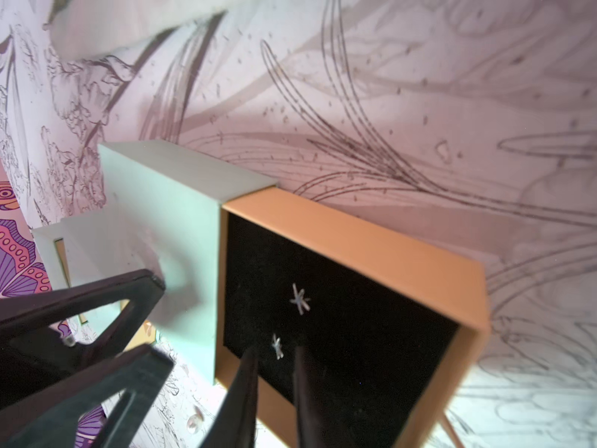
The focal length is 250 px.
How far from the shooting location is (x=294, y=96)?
96mm

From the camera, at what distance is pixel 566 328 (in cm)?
7.6

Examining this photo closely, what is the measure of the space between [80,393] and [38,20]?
29.0cm

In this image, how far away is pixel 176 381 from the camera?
23.8cm

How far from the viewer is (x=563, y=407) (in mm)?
82

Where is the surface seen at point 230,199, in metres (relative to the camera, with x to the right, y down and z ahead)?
(-0.024, -0.008, 0.087)

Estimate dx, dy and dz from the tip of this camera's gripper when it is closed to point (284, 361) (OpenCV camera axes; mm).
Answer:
(2, 5, 12)

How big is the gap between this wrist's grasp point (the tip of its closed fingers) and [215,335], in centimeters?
3.1

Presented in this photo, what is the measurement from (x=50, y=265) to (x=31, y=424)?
0.274m

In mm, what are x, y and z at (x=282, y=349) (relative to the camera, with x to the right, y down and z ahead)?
(-7, 49, 106)

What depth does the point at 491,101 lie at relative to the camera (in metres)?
0.070

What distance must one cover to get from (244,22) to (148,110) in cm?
8.6

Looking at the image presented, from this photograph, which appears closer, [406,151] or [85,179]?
[406,151]

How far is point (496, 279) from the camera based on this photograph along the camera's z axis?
81 millimetres

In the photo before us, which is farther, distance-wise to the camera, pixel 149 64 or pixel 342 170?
pixel 149 64

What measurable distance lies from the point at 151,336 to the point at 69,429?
0.515 feet

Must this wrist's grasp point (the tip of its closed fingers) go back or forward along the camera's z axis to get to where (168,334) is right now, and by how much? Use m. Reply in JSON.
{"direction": "forward", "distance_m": 0.037}

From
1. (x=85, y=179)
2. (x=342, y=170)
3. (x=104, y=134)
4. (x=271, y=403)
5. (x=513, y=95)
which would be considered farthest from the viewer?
(x=85, y=179)

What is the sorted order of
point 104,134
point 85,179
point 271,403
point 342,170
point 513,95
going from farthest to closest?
point 85,179 > point 104,134 > point 271,403 > point 342,170 > point 513,95

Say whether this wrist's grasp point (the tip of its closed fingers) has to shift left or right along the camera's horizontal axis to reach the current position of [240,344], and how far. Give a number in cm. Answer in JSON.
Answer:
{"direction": "left", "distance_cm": 2.1}

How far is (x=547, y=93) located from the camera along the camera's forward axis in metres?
0.065

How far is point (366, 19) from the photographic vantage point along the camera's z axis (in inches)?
3.06

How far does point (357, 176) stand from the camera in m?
0.092

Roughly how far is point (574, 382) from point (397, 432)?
0.051m

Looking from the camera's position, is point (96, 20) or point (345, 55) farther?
point (96, 20)

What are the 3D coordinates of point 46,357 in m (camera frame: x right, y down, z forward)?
(-0.118, 0.058, 0.107)

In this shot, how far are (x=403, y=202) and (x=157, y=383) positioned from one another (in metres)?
0.106
